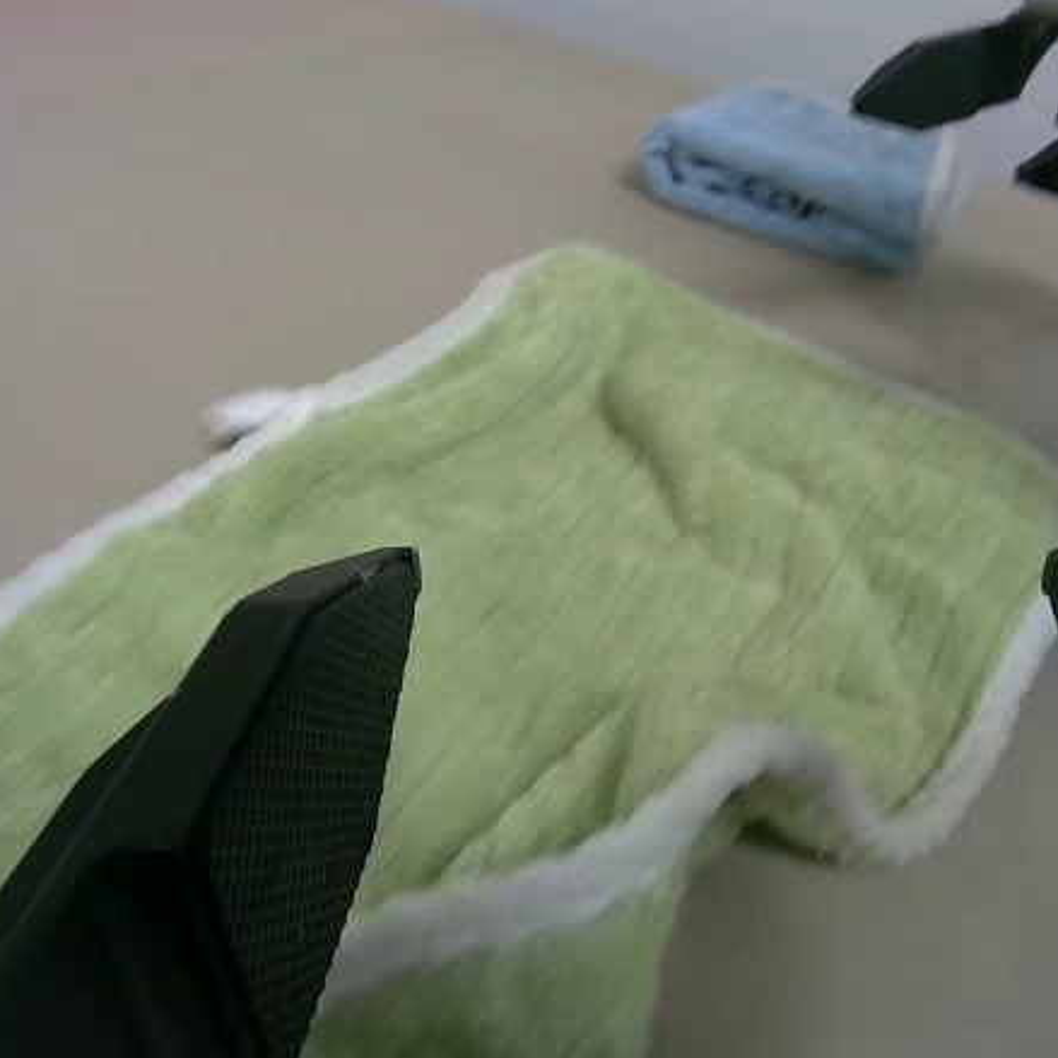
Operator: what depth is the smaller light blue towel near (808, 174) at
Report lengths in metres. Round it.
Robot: 0.42 metres
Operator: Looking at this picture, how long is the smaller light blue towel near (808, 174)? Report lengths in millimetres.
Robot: 139 millimetres
